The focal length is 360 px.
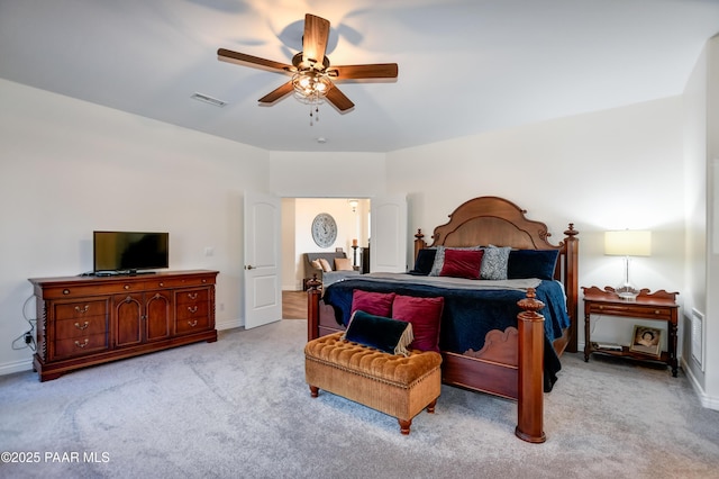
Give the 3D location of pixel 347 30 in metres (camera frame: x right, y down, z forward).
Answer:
(-0.08, -1.45, 2.49)

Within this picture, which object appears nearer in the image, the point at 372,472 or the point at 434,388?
the point at 372,472

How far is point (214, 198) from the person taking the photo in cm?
509

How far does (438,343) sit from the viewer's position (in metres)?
2.73

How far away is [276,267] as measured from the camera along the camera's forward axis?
5.72m

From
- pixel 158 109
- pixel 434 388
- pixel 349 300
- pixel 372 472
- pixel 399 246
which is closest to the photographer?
pixel 372 472

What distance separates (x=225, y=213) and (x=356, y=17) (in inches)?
144

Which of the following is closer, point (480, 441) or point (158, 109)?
point (480, 441)

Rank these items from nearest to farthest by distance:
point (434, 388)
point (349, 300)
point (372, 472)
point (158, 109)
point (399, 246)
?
point (372, 472) < point (434, 388) < point (349, 300) < point (158, 109) < point (399, 246)

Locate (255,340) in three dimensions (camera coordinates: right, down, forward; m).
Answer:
(-1.34, 1.30, 4.61)

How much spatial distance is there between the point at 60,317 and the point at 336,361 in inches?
106

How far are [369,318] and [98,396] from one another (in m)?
2.28

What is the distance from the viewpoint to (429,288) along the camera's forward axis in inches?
121

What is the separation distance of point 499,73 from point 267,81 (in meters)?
2.09

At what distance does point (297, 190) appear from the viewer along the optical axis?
5793mm

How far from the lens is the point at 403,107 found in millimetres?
3934

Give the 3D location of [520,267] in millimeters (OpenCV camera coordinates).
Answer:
(1814, 310, 4020)

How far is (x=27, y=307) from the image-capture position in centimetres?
353

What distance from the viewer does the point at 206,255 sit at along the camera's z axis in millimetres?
5000

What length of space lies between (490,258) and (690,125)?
2194 mm

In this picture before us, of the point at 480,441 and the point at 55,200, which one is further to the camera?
the point at 55,200

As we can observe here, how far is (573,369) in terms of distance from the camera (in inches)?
138

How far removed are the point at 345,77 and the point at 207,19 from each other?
0.98 m
